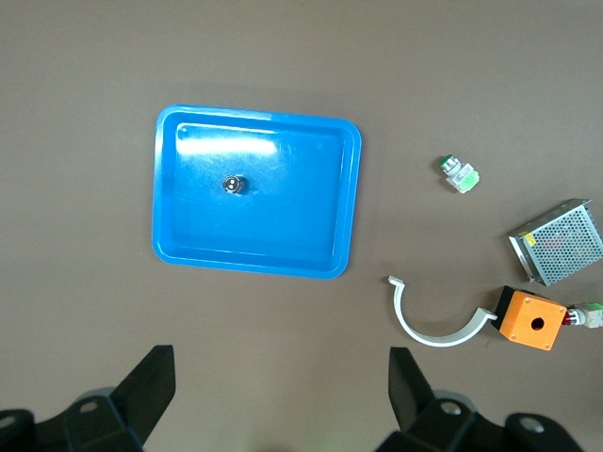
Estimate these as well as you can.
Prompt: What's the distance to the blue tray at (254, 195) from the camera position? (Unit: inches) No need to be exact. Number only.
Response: 25

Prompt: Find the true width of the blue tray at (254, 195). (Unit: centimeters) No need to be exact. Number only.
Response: 33

